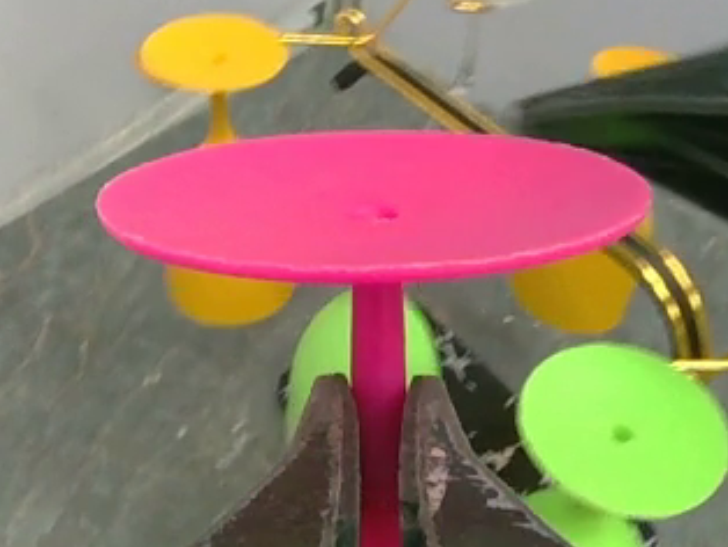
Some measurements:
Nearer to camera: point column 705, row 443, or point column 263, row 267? point column 263, row 267
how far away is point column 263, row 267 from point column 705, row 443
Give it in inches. about 10.2 inches
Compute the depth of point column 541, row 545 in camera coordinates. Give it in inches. about 3.1 inches
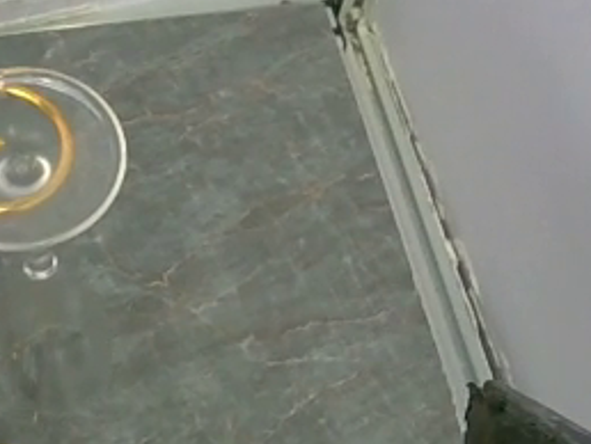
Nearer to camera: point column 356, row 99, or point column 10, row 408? point column 10, row 408
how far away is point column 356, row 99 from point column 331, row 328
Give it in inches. about 7.3 inches
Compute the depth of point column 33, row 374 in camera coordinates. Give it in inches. about 21.0 inches
